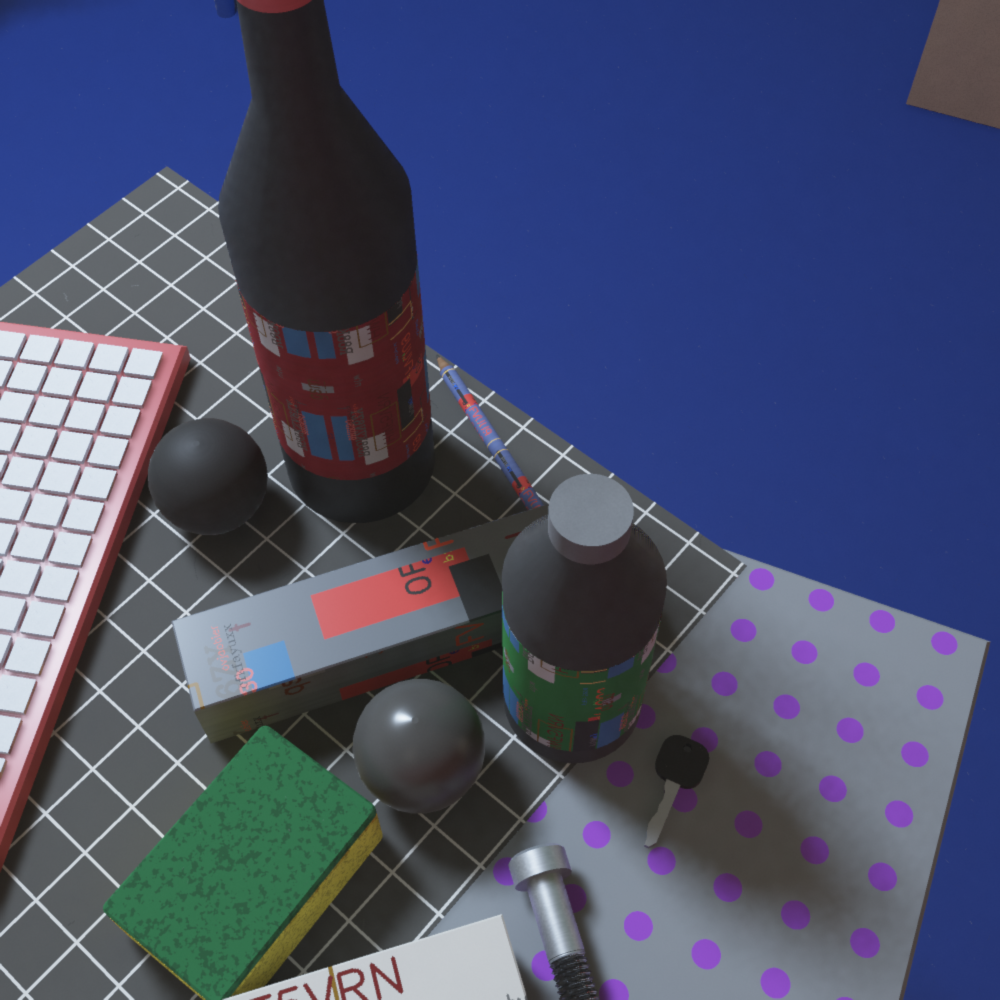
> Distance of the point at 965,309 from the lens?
1592 millimetres
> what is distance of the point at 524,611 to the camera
490 millimetres
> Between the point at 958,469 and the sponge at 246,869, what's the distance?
1145 millimetres
